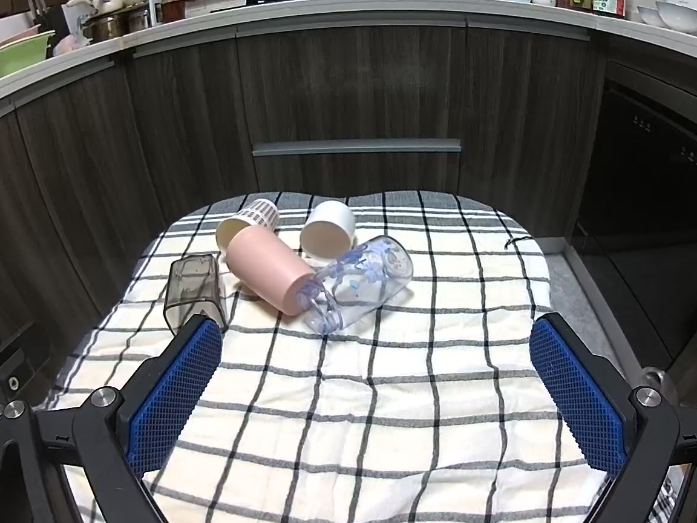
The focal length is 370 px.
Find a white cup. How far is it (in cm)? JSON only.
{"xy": [327, 233], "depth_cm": 47.0}
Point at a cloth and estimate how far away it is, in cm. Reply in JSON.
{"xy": [408, 444], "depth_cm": 27.4}
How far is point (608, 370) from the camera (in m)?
0.074
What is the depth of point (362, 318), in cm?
41.1
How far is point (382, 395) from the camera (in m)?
0.320
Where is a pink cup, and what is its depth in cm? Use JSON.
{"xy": [260, 260], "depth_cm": 40.8}
